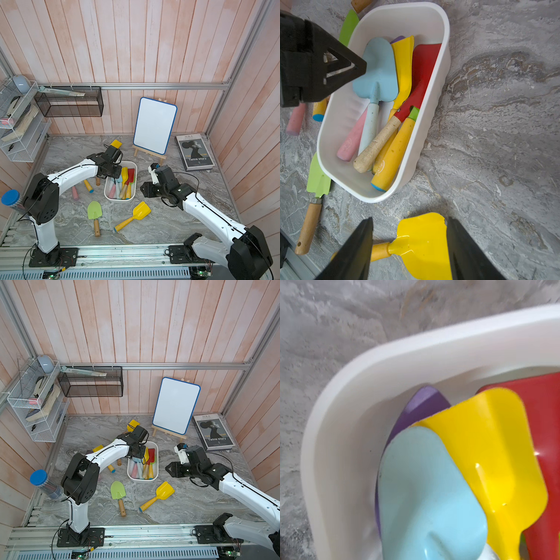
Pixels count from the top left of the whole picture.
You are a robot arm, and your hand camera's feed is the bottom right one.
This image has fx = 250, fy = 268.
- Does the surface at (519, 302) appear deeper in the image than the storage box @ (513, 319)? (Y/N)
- Y
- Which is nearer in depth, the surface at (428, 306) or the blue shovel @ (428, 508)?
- The blue shovel @ (428, 508)
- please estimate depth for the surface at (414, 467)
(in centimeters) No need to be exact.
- Approximately 13 cm
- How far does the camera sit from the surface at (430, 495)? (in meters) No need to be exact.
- Approximately 0.13 m
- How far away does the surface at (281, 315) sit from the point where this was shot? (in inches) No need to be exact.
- Approximately 7 in
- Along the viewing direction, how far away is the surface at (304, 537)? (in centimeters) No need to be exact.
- Approximately 17 cm
